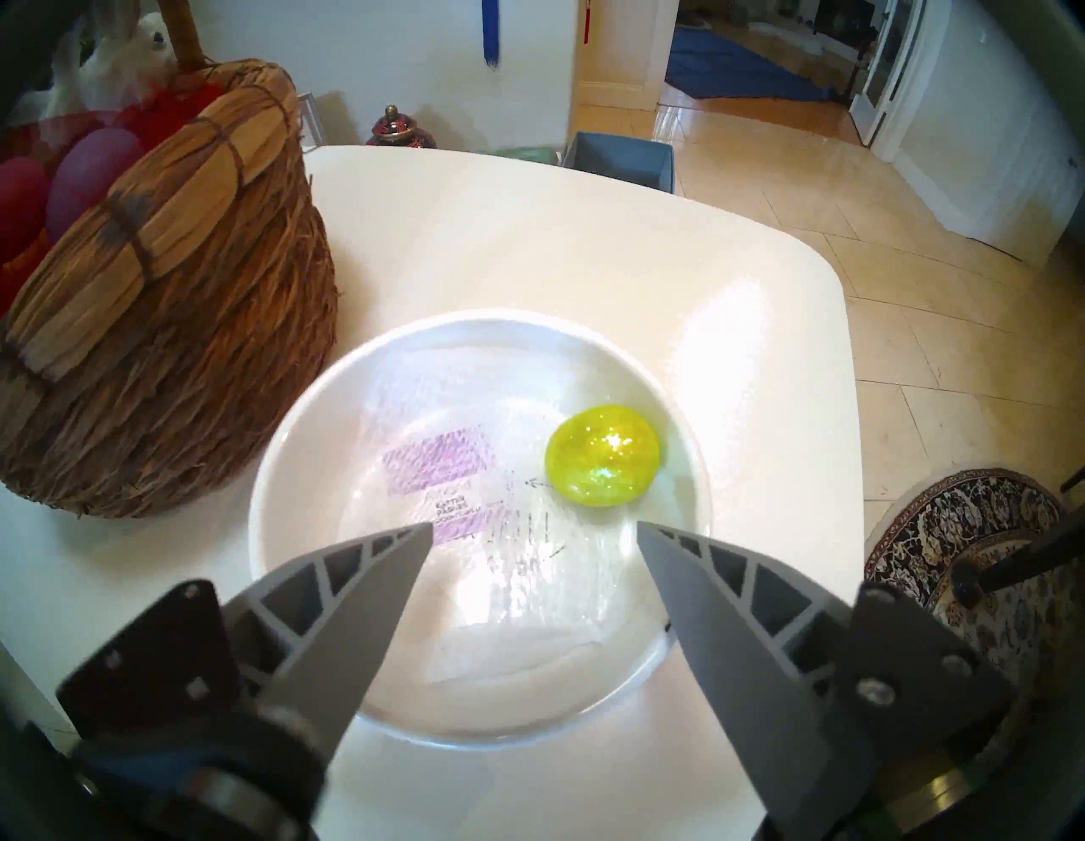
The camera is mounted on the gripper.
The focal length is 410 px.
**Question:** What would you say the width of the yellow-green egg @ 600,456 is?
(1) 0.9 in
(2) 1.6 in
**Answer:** 2

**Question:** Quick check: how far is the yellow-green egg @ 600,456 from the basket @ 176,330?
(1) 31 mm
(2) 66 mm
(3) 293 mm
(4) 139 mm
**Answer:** 4

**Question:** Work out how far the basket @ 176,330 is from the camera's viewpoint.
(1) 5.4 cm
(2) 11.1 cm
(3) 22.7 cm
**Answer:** 2

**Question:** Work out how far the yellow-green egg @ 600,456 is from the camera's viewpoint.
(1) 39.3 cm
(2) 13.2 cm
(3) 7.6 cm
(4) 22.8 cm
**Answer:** 2

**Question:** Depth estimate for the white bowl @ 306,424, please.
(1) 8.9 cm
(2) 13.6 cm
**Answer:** 2

